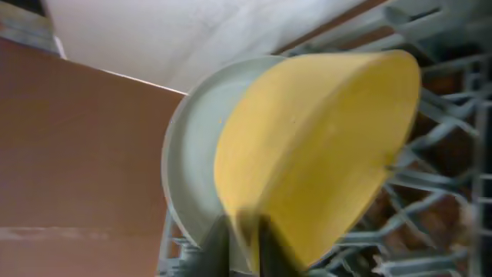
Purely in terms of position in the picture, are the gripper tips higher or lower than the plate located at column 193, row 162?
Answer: lower
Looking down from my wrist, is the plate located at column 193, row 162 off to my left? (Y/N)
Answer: Y
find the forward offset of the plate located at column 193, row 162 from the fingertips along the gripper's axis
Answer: approx. 10.9 cm
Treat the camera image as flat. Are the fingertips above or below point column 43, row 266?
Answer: above
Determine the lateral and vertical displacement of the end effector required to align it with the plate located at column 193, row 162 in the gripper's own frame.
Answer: left 4.4 cm, down 3.8 cm
